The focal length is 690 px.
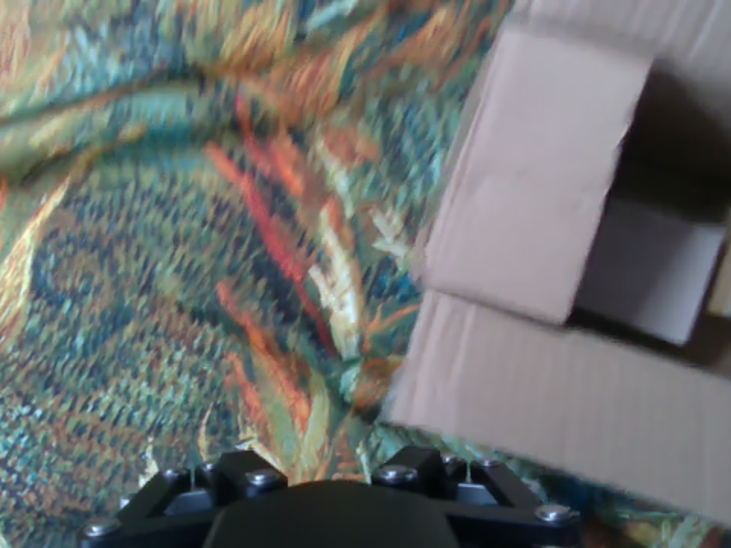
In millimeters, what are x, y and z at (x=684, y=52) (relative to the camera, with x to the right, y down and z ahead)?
(122, -85, 256)

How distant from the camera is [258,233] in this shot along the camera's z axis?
40.2 cm

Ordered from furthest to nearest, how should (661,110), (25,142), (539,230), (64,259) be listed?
(64,259) → (25,142) → (661,110) → (539,230)

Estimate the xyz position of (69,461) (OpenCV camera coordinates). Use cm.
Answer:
(-18.2, 11.5, 40.3)

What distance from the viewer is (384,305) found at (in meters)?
0.403

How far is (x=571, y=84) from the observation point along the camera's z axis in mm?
257

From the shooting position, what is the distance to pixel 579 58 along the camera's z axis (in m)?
0.256

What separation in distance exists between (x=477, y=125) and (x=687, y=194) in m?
0.172

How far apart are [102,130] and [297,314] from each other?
158 mm

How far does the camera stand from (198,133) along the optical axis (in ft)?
1.279

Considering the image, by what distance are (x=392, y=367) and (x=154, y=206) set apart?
176 millimetres

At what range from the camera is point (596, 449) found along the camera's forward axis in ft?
0.803

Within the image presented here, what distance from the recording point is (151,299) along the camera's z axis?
15.87 inches

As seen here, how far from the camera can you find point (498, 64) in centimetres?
26.1

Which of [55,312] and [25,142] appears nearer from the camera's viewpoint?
[25,142]

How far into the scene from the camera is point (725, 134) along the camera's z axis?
1.000ft

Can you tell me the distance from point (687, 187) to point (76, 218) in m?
0.358

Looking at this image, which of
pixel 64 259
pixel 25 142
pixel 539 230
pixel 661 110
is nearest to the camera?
pixel 539 230

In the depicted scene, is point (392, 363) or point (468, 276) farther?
point (392, 363)

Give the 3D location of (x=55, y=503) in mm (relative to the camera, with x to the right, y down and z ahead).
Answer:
(-189, 140, 400)

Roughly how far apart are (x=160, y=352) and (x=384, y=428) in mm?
144

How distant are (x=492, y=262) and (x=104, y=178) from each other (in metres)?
0.260
